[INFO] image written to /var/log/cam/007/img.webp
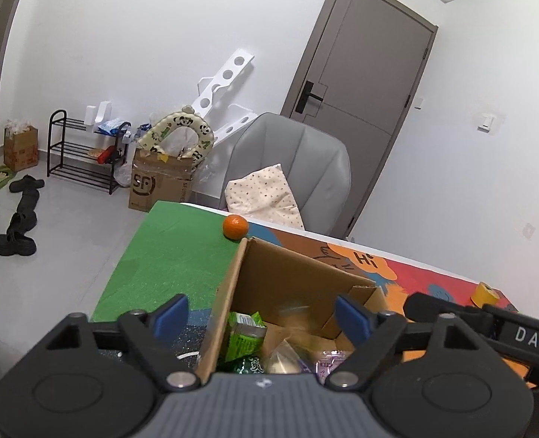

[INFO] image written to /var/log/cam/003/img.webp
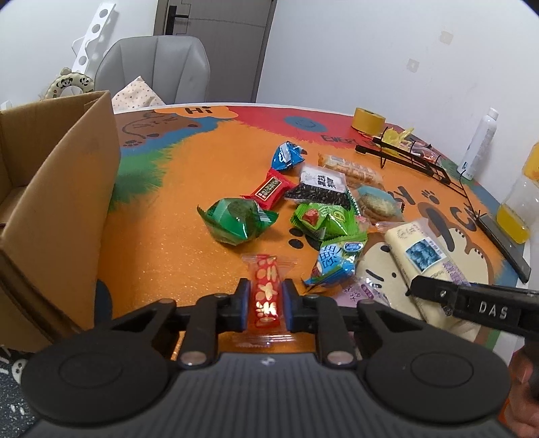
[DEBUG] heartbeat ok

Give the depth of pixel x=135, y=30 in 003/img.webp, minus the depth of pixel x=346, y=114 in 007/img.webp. -26.8 inches
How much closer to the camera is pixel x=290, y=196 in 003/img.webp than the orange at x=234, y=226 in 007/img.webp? 7.7 inches
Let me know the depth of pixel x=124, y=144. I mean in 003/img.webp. 11.9 inches
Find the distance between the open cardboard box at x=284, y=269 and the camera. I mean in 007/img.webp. 10.8 inches
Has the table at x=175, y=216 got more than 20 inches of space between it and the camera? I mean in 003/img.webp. no
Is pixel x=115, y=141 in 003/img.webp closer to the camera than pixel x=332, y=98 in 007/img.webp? yes
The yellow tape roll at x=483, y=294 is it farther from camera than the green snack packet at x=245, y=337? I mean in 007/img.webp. yes
